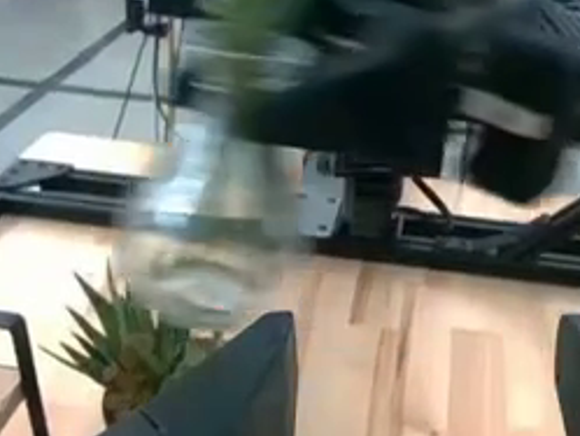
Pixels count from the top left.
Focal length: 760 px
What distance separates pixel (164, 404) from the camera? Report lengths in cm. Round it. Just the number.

8

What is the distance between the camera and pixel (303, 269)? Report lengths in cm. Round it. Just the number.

77

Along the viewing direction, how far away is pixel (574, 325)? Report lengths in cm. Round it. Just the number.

10

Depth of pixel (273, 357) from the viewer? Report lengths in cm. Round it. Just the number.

9

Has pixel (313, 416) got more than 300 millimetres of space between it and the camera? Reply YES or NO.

YES

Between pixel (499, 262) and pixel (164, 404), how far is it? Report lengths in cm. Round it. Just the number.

72

